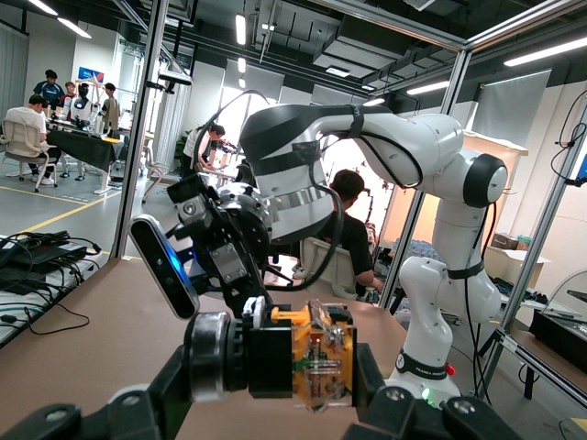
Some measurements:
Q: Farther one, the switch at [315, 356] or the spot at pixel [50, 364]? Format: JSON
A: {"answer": "spot at pixel [50, 364]"}
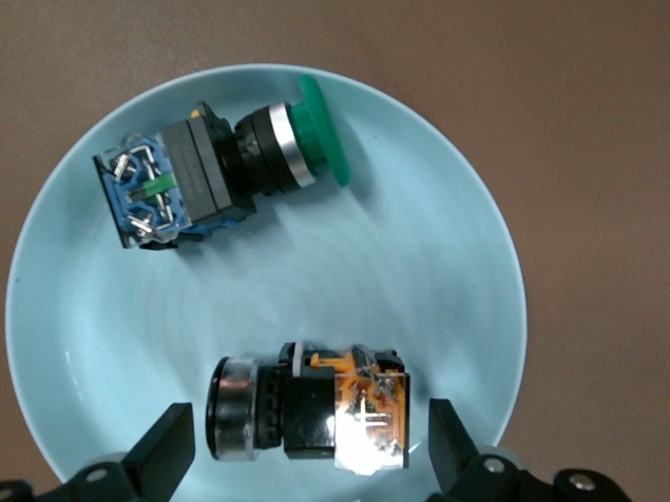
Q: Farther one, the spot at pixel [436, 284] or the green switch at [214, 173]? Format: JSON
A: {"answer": "spot at pixel [436, 284]"}
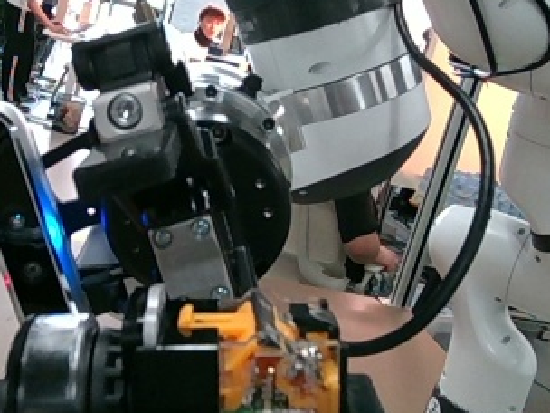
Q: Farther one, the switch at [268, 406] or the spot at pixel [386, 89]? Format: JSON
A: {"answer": "spot at pixel [386, 89]"}
